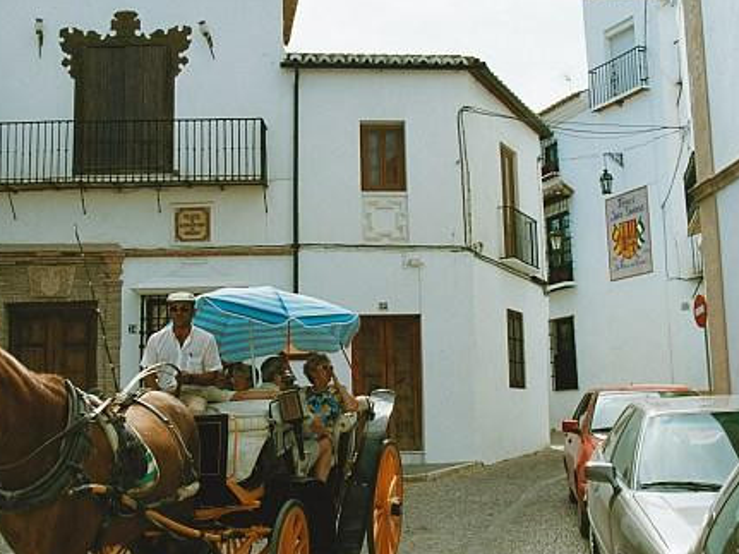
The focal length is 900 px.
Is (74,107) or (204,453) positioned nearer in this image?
(204,453)

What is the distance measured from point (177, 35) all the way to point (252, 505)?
1236 cm

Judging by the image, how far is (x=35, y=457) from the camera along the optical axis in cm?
406

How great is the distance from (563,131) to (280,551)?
2350 cm

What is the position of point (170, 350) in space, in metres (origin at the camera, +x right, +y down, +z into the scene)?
(-1.40, 0.52, 6.32)

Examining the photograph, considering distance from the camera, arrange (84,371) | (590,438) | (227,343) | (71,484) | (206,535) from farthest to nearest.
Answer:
(84,371) > (590,438) > (227,343) > (206,535) > (71,484)

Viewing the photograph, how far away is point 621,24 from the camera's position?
25487 millimetres

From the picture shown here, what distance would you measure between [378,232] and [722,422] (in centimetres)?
1074

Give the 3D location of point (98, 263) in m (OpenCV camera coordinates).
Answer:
(-4.65, -0.23, 15.45)

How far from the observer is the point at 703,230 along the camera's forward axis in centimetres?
1169

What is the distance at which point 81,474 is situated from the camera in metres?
4.16

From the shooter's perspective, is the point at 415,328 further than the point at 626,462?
Yes

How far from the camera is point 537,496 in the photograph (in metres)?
11.7

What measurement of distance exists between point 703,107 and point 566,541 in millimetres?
6109

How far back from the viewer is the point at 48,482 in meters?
4.01

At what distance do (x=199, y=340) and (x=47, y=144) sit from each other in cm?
1067

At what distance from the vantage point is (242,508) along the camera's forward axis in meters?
5.41

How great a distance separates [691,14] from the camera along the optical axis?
11873mm

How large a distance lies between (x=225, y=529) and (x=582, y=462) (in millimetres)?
4720

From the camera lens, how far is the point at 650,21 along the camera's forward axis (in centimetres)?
2450

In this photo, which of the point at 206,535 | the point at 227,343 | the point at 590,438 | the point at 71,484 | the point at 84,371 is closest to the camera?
the point at 71,484

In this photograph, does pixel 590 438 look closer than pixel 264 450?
No

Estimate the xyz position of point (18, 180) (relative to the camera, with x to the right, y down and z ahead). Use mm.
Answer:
(-5984, -1632, 15359)
